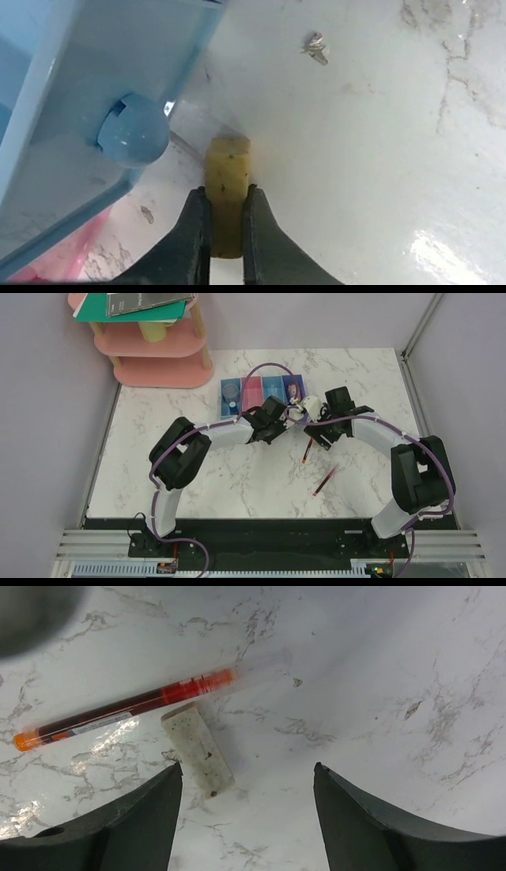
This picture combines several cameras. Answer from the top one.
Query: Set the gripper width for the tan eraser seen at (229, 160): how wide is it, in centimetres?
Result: 1.2
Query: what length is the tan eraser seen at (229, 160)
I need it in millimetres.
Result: 40
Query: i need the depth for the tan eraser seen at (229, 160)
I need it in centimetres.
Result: 13.6
